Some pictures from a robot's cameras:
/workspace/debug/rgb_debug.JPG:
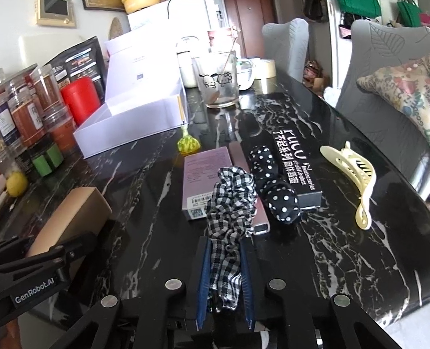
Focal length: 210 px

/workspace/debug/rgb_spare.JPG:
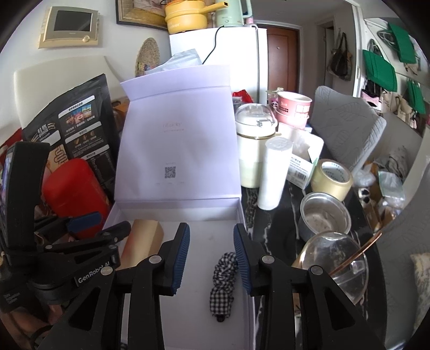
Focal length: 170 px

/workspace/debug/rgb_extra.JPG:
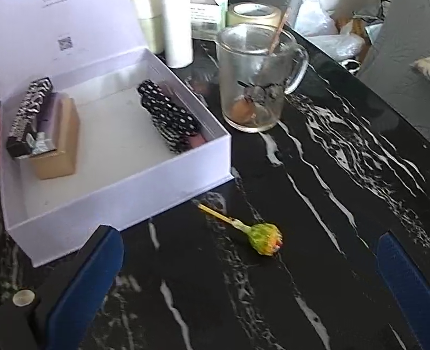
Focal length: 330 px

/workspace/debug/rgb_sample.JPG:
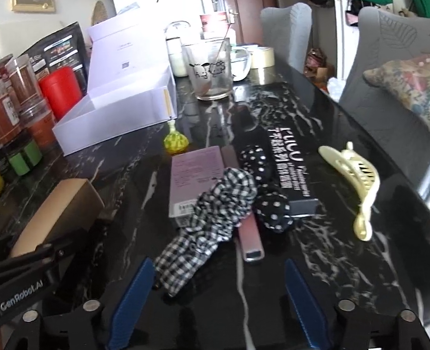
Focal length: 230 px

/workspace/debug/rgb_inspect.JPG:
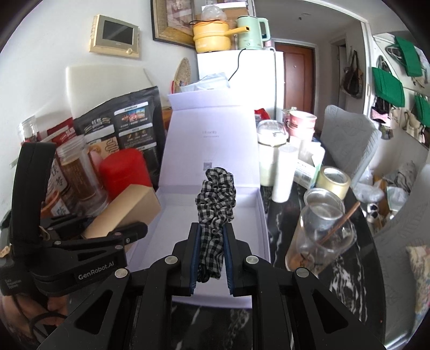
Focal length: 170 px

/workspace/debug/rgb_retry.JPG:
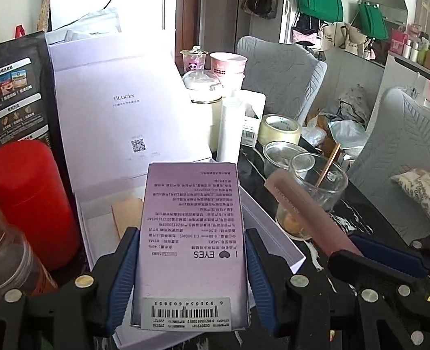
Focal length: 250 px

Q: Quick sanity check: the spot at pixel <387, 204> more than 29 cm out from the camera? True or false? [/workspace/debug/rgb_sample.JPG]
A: false
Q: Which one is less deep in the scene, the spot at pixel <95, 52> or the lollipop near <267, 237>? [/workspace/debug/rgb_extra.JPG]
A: the lollipop near <267, 237>
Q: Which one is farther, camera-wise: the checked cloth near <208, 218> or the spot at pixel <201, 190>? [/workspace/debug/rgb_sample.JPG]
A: the spot at pixel <201, 190>
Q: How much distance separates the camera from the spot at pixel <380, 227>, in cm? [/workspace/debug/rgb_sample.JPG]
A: 14.4 cm
